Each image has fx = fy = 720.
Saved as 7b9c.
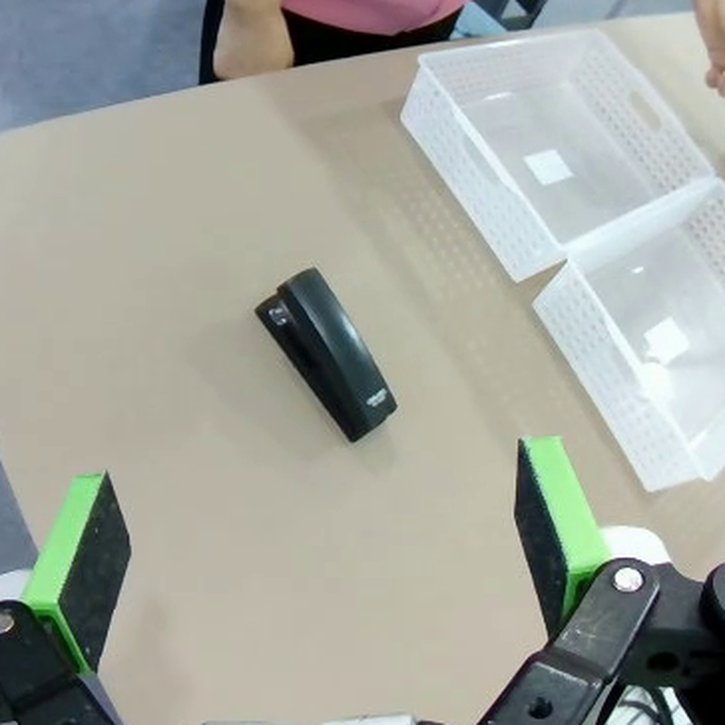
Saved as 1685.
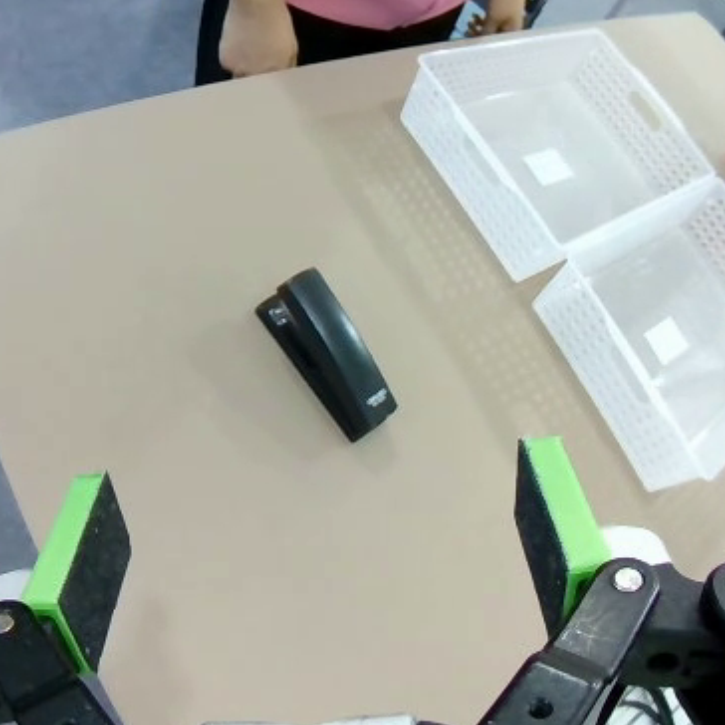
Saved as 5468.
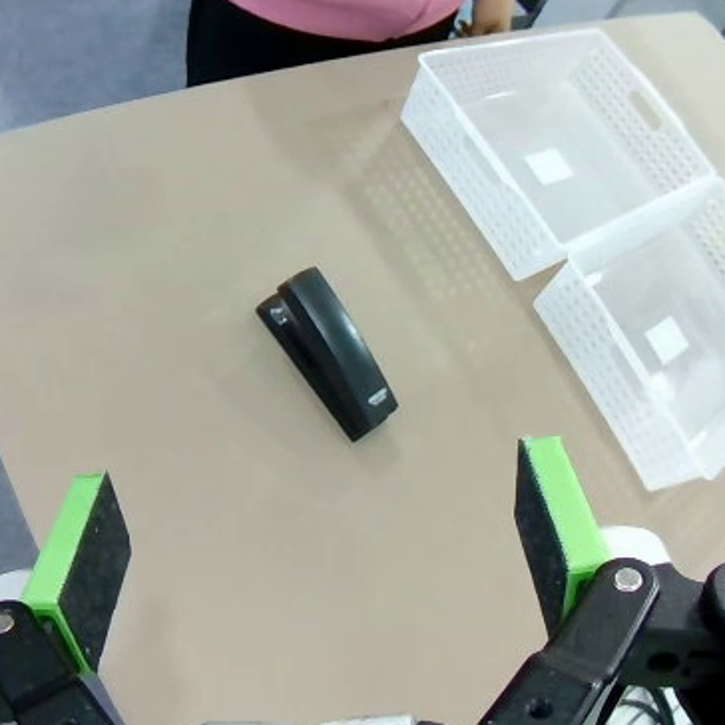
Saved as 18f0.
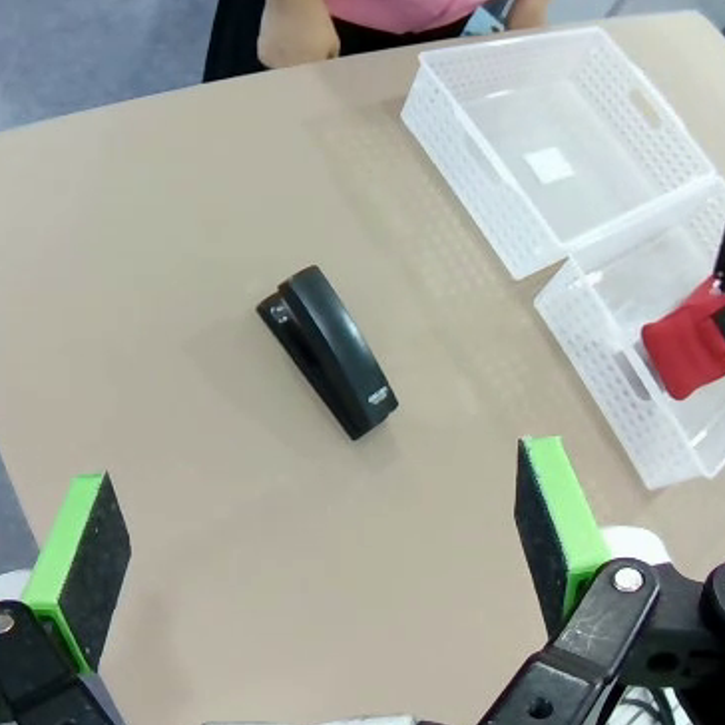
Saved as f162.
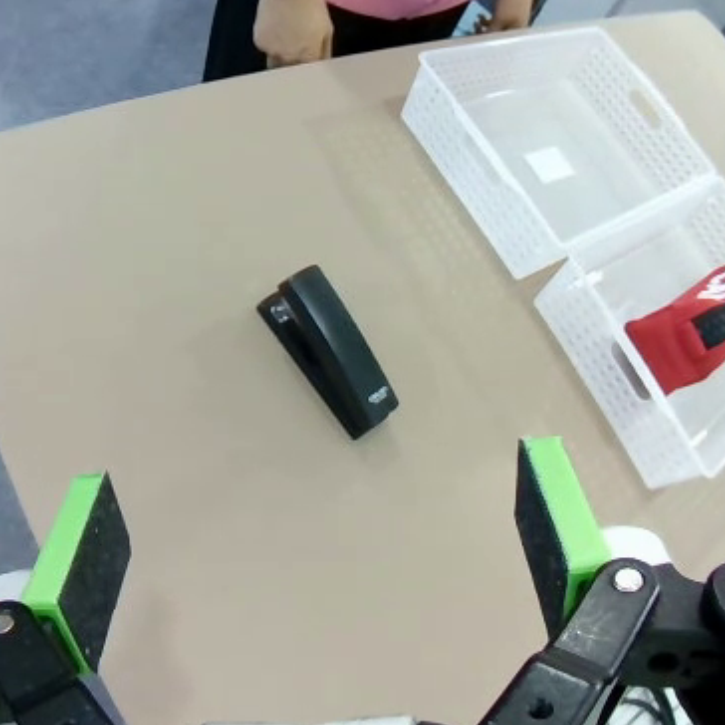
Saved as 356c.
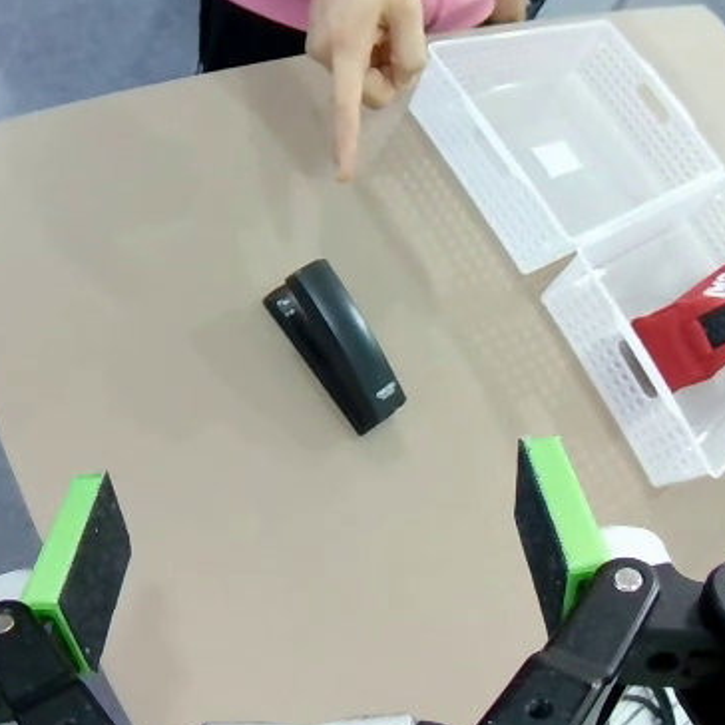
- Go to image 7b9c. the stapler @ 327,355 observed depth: 46.6 centimeters
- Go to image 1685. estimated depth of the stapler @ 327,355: 46.6 centimeters
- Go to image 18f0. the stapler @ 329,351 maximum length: 11.2 centimeters
